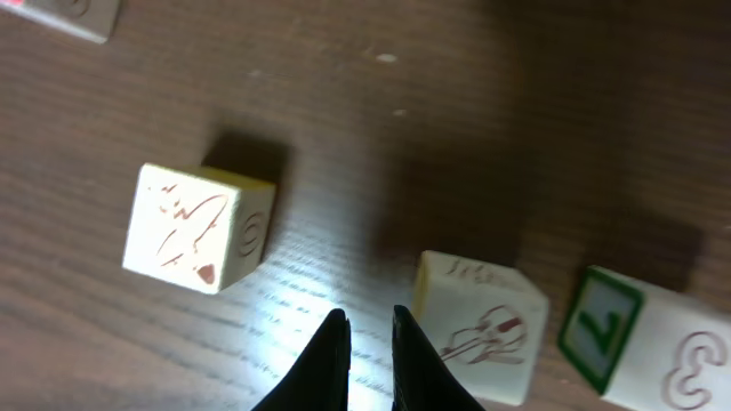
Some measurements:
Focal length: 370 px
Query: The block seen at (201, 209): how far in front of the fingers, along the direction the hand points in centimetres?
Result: 1.9
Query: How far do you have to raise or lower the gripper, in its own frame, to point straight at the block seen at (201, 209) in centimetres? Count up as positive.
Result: 2.8
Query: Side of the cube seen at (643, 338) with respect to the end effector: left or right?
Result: right
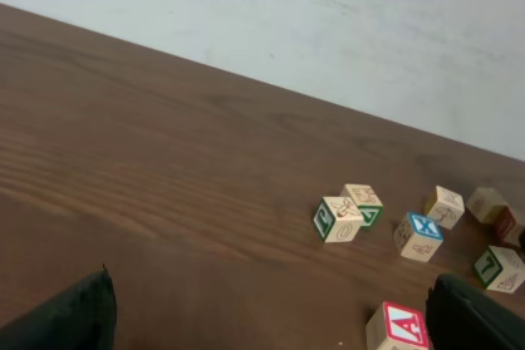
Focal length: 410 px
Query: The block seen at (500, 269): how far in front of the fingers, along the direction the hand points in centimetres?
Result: 21.0
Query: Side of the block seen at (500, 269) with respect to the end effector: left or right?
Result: right
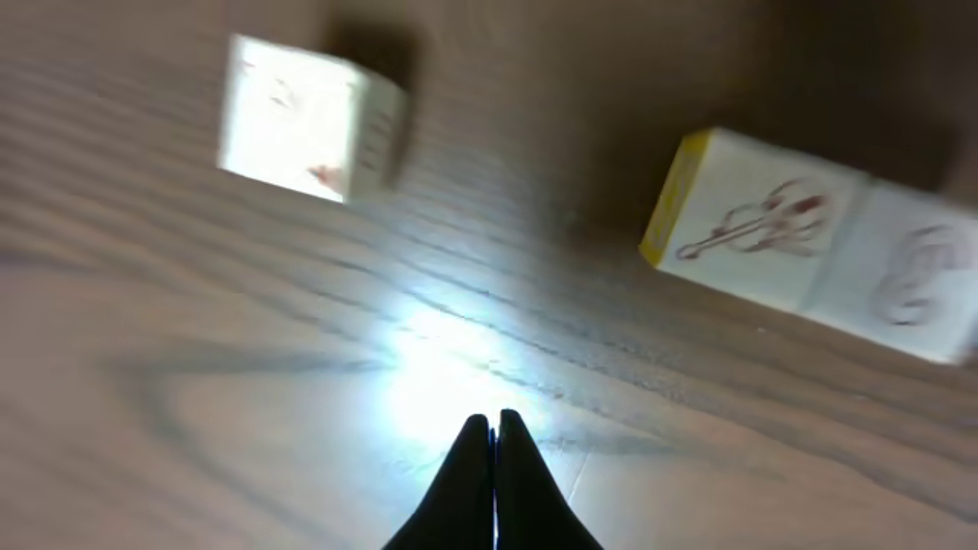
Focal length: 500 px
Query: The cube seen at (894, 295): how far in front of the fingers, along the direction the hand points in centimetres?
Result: 1.6
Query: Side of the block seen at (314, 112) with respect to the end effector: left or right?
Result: left
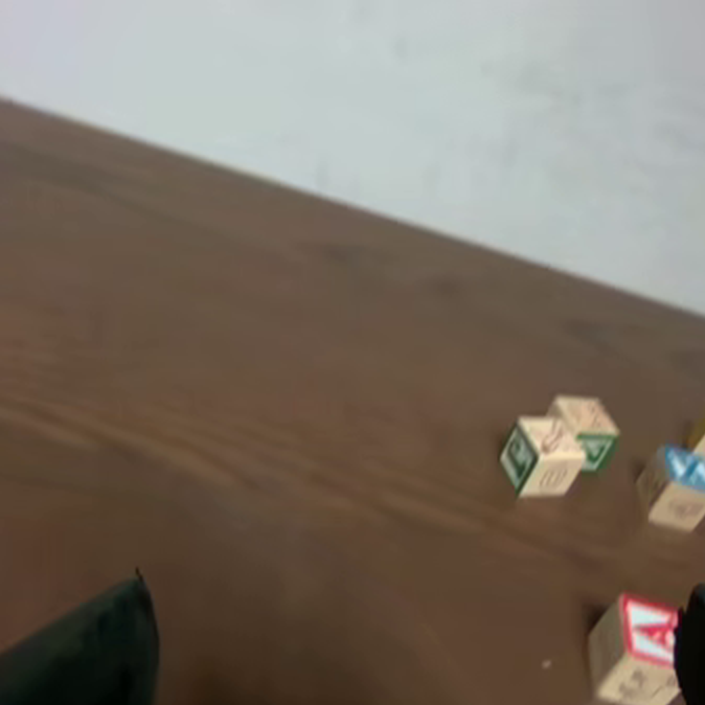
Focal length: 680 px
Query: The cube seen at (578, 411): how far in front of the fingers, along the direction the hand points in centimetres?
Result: 26.4
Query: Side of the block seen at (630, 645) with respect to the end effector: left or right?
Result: right
